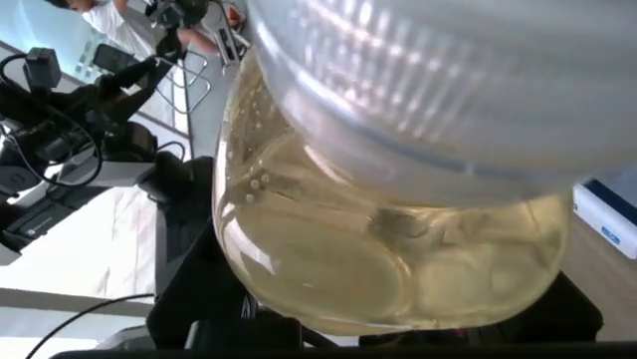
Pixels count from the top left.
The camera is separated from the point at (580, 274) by 0.3 metres.
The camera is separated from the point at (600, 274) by 0.3 metres.
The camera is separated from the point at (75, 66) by 2.3 metres.
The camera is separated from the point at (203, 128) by 2.6 metres.
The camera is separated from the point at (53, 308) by 1.2 metres.
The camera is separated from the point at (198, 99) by 2.9 metres.
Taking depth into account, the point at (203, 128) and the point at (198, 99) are 0.4 metres apart.
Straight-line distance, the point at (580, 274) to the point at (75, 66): 3.0 metres.
